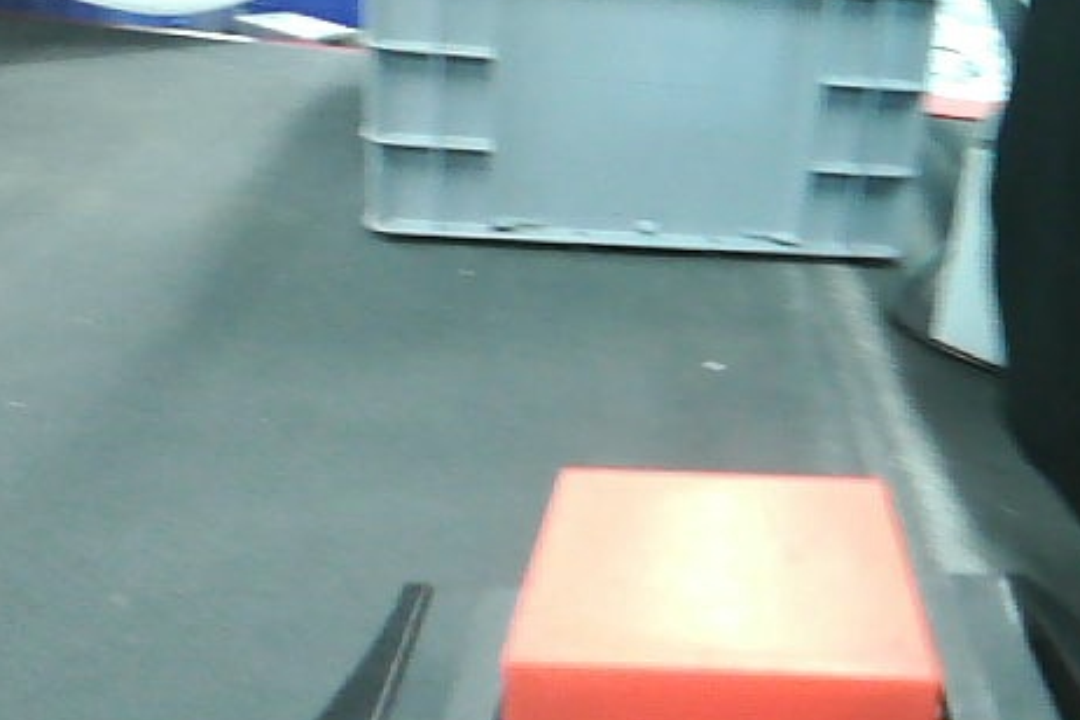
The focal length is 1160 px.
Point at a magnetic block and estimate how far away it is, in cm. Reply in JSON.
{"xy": [721, 718], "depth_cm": 8.6}
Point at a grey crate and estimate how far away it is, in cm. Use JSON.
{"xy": [632, 101], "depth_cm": 82.5}
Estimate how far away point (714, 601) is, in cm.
9.2
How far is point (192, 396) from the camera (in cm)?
61.0
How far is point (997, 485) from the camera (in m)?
0.61
